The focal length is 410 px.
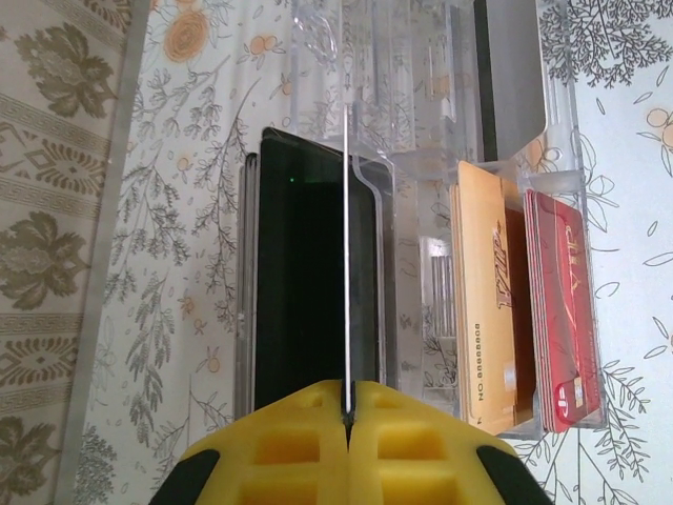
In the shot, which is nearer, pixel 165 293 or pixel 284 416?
pixel 284 416

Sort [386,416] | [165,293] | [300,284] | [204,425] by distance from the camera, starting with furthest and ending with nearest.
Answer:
[165,293] > [204,425] > [300,284] > [386,416]

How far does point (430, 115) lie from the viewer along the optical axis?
0.726ft

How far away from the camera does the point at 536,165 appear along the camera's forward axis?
19.9 cm

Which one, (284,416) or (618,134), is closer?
(284,416)

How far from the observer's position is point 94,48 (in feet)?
1.037

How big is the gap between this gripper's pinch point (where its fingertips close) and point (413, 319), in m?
0.122

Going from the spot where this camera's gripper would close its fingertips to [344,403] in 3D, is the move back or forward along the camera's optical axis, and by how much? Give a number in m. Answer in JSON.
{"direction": "back", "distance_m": 0.017}

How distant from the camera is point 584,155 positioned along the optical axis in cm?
19.2

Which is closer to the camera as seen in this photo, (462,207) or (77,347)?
(462,207)

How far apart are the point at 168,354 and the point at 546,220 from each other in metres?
0.232

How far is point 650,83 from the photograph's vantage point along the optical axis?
186mm

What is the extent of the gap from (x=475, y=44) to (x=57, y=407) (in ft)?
1.230

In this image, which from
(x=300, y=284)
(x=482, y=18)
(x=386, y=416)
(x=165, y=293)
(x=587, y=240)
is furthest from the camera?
(x=165, y=293)

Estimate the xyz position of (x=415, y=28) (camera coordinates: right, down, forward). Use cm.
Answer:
(4.3, -12.7, 23.1)

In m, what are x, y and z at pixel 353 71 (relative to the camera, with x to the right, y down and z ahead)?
(0.008, -0.108, 0.241)

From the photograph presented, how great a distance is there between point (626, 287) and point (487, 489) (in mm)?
165

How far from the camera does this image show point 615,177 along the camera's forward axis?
186 mm

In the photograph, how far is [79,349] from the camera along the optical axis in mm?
312

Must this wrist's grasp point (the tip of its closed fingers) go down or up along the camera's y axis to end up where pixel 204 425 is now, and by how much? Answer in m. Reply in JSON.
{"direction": "down", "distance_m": 0.070}

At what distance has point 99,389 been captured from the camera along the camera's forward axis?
281 mm

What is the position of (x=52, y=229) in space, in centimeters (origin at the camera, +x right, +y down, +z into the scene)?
(-20.9, -1.7, 29.4)

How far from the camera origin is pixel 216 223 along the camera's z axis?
10.38 inches

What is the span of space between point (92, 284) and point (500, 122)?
1.004ft

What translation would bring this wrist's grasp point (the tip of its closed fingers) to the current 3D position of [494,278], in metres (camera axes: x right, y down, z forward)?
(0.053, -0.025, 0.051)

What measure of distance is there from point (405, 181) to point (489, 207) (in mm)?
79

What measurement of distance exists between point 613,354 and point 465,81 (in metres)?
0.151
